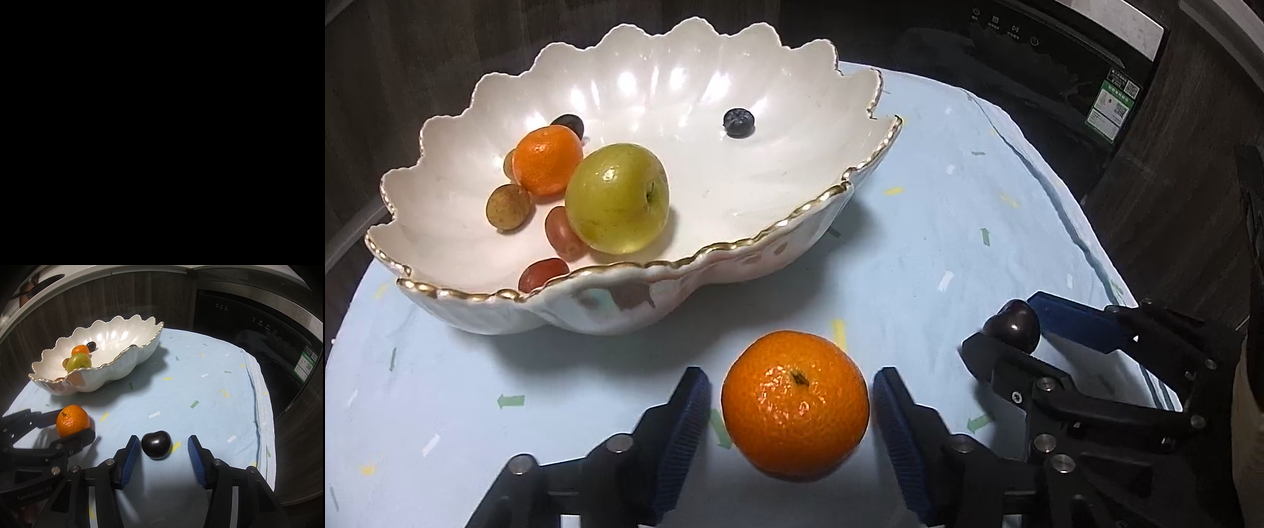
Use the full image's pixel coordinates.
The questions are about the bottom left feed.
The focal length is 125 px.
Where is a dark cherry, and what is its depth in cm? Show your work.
Location: (156, 444)
Edges: (142, 449), (172, 442)
Span in pixels = sqrt((172 - 142)^2 + (449 - 442)^2) = 31 px
Actual span ≈ 2.8 cm
Distance from the camera = focal length * actual span / span in pixels = 125 * 2.8 / 31 = 11.3 cm
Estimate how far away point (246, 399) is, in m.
0.160
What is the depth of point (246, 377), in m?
0.193
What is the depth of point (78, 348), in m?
0.204
